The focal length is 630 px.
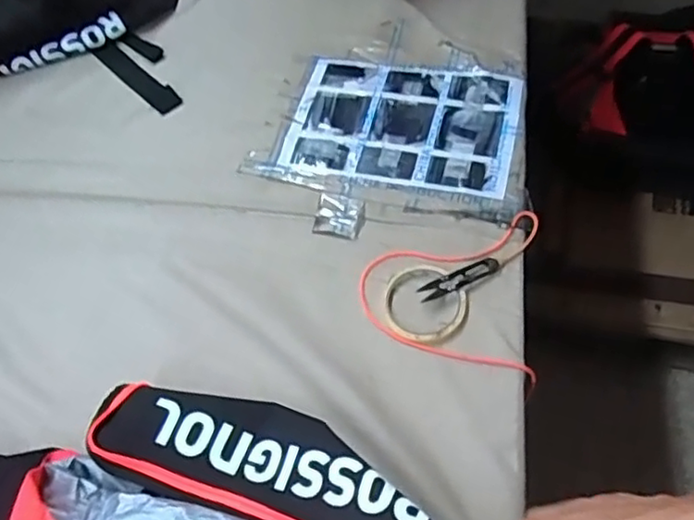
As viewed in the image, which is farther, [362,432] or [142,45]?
[142,45]

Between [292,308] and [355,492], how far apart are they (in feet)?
0.761

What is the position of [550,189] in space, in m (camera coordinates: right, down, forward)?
(0.462, -0.161, 1.439)

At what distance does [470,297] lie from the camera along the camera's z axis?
0.685 m

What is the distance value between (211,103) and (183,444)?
1.591ft

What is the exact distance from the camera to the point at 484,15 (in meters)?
0.903

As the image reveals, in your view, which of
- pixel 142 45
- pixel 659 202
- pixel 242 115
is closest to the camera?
pixel 242 115

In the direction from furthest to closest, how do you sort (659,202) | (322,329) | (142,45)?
(659,202), (142,45), (322,329)

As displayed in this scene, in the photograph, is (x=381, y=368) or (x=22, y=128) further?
(x=22, y=128)

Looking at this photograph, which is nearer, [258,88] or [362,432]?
[362,432]

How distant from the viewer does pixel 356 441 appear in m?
0.616

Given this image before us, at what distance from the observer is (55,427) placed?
0.647 meters

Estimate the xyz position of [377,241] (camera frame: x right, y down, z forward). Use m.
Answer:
(0.036, -0.022, 0.741)

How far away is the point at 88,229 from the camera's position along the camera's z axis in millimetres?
762

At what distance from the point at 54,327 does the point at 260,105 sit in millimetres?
386

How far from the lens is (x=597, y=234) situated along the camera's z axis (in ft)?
4.743

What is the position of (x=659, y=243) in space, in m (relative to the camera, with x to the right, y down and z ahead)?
(0.705, -0.037, 1.429)

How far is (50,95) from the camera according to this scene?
91.0cm

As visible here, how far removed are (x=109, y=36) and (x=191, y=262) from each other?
0.450 metres

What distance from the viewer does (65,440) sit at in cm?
63.7

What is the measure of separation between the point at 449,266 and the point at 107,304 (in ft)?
1.260

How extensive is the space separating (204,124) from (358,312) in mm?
354

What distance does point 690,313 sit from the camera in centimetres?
128.4
